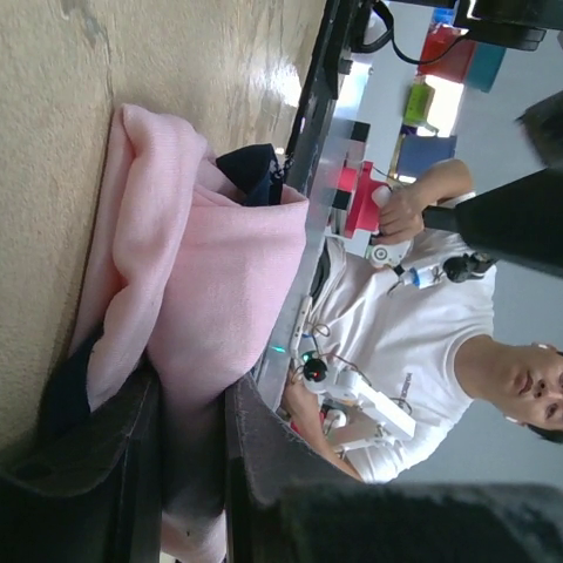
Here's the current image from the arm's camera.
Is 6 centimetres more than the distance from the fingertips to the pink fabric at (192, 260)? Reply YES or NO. YES
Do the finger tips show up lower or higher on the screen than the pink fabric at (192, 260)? lower
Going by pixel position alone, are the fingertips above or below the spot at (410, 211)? below
